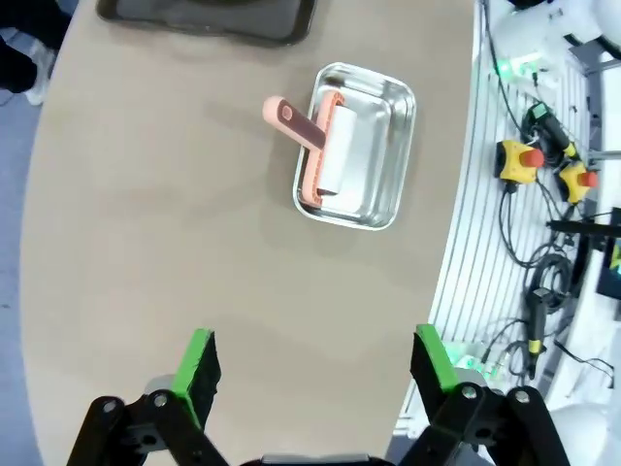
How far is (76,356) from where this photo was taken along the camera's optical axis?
1.292ft

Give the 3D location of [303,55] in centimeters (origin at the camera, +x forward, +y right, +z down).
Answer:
(41.5, -0.8, -23.6)

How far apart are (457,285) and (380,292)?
0.283 meters

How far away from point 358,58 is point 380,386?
0.471m

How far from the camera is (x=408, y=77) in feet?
1.467

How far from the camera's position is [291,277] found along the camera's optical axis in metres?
0.445

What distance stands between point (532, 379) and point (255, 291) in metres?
0.760

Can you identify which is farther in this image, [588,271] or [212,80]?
[588,271]

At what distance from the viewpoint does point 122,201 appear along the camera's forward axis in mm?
389

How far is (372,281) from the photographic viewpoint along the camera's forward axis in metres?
0.469

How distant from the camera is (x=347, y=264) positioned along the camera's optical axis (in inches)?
18.07

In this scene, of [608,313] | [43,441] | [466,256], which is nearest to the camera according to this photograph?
[43,441]

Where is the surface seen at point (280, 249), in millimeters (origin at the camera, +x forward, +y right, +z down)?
(438, -35, 13)

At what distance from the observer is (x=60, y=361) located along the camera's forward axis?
1.276 ft

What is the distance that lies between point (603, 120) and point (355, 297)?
88.7 cm

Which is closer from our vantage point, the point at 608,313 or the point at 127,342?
the point at 127,342

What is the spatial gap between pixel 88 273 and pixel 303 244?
281mm

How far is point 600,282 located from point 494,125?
0.548 m

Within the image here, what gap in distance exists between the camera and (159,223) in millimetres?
403

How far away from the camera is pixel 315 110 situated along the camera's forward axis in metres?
0.416

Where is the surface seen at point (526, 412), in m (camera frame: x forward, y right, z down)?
(0.079, 0.063, 0.050)

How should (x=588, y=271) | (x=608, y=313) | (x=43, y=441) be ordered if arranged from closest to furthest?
(x=43, y=441)
(x=588, y=271)
(x=608, y=313)

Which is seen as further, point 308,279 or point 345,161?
point 308,279
